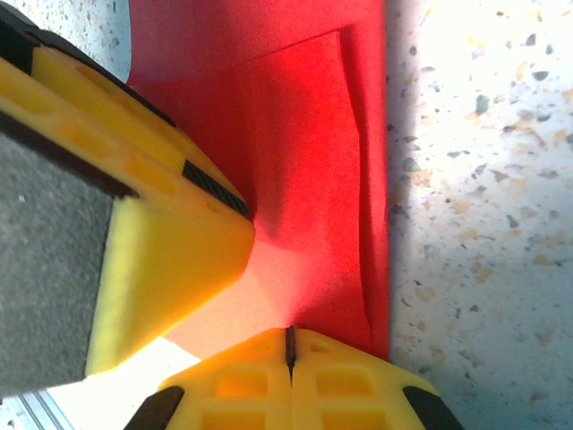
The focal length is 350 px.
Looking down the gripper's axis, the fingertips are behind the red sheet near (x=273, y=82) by 0.02 meters.
